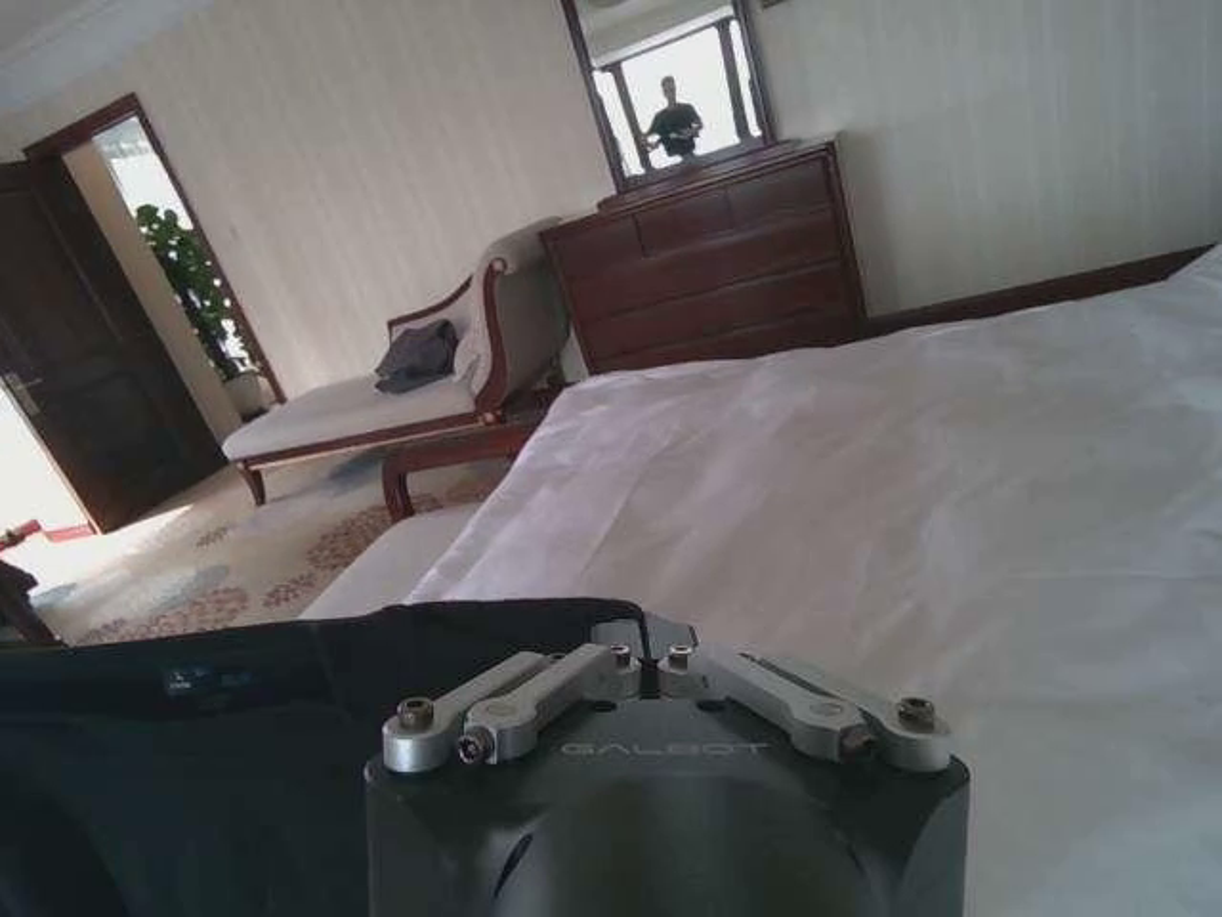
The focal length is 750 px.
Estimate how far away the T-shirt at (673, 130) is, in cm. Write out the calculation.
Actual size ~ 19.3 cm
Edges: (673, 106), (673, 155)
Size in pixels = 155 - 106 = 49 px
Depth = focal length * actual size / size in pixels = 750 * 19.3 / 49 = 295.4 cm
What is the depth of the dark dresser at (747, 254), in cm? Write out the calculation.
Actual size ~ 112.8 cm
Edges: (564, 289), (849, 236)
Size in pixels = sqrt((849 - 564)**2 + (289 - 236)**2) = 290 px
Depth = focal length * actual size / size in pixels = 750 * 112.8 / 290 = 291.7 cm
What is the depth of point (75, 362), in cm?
420.2
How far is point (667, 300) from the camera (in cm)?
299.2
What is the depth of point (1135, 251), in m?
2.858
